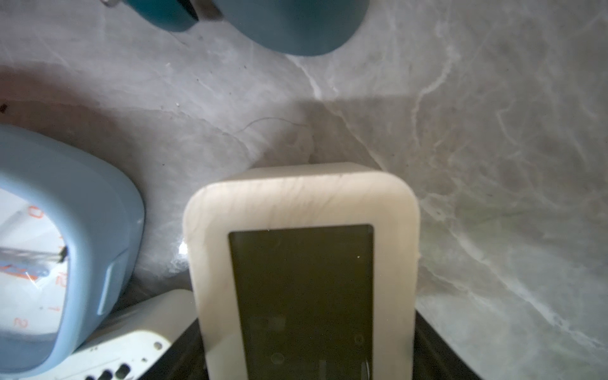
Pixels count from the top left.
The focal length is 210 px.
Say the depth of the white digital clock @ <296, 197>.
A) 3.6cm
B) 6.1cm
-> B
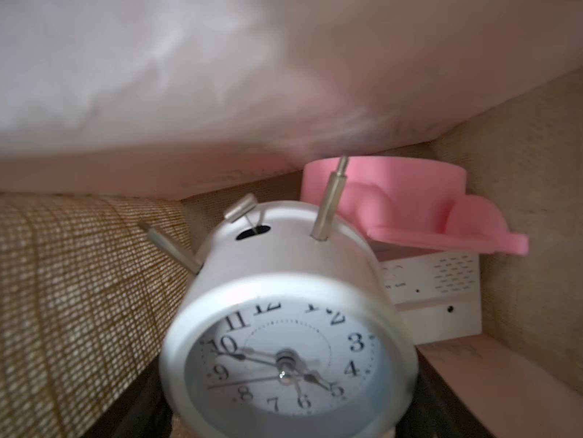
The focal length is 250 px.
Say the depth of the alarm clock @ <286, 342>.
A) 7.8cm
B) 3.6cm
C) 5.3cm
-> A
